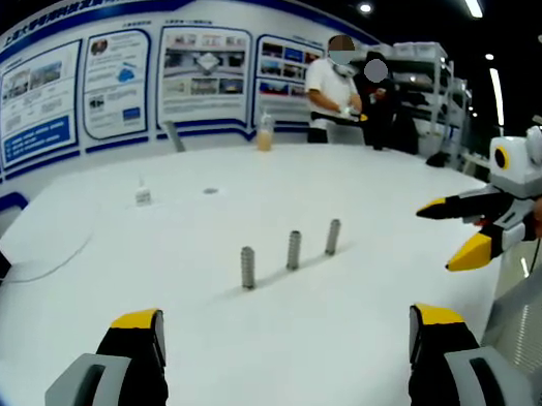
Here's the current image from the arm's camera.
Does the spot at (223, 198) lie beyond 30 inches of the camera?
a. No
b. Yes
a

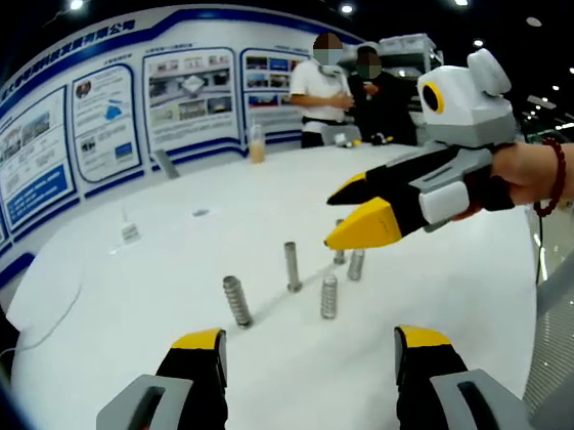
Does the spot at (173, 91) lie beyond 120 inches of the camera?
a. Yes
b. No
b

